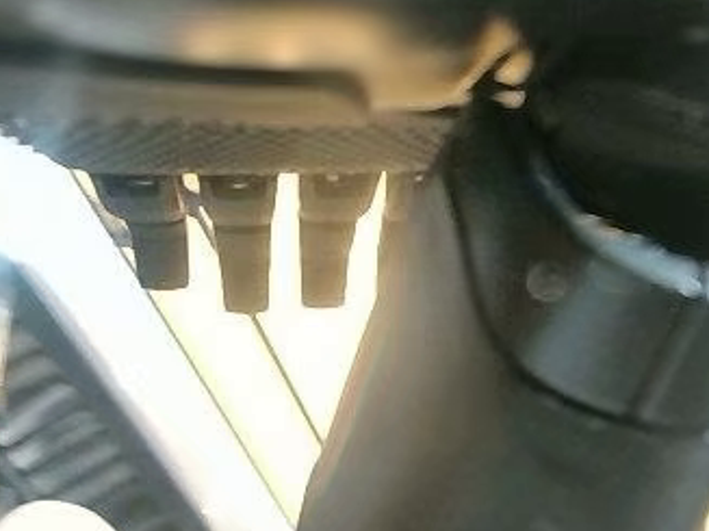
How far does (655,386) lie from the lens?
2.13 inches

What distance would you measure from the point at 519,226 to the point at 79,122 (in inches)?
1.85

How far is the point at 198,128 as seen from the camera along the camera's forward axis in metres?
0.074

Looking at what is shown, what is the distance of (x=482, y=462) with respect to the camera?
58mm

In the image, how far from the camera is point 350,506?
0.067 m

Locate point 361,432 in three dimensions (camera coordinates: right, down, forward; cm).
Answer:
(0.1, 1.7, 6.6)

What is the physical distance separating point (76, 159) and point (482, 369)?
5.6 cm

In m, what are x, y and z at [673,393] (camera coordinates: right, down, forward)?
(0.026, 0.011, 0.054)

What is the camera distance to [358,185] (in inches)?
4.20

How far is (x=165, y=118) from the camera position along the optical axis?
68mm

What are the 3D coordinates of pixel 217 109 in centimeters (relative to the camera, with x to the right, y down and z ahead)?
(-1.3, -1.5, 6.5)

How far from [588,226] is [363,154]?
0.035 metres

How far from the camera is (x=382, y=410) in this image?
6.4cm

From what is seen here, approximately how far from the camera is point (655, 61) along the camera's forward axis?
2.15 inches

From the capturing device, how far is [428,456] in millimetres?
61

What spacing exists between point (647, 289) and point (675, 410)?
0.45 inches

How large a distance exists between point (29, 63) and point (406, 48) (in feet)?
0.105
